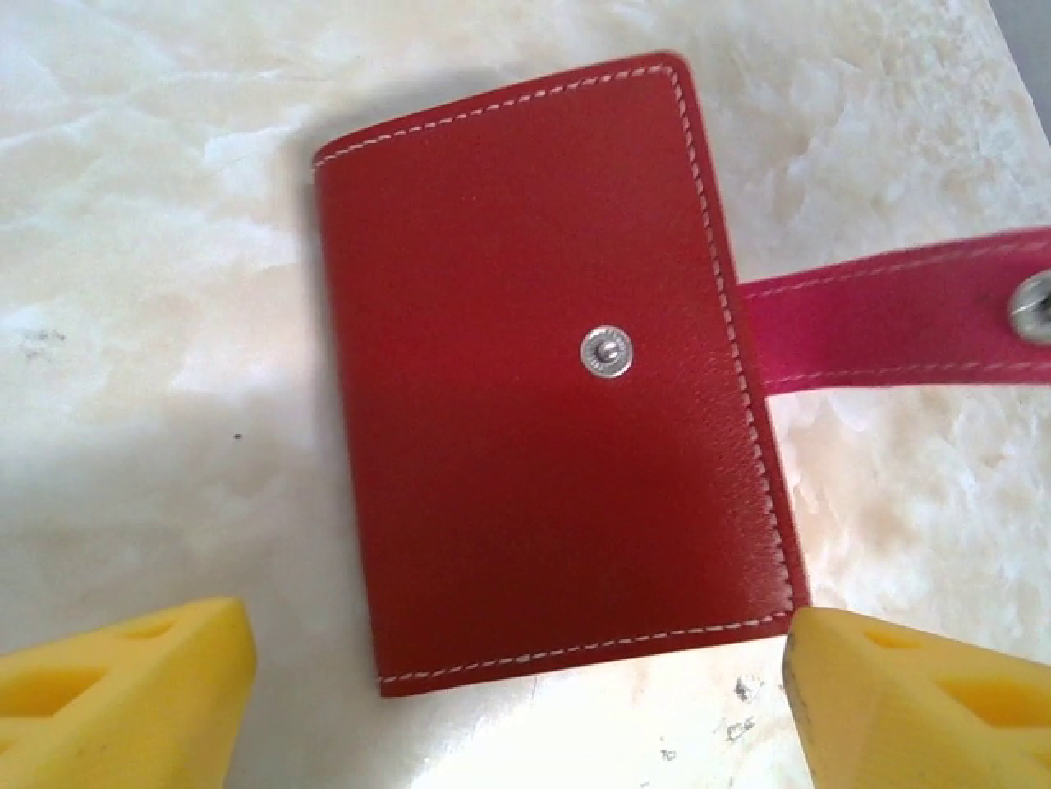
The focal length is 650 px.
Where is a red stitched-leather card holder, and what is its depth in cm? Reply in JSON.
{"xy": [560, 516], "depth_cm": 11.1}
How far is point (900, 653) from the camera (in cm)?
7.4
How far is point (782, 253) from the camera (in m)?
0.22
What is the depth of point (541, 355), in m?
0.11
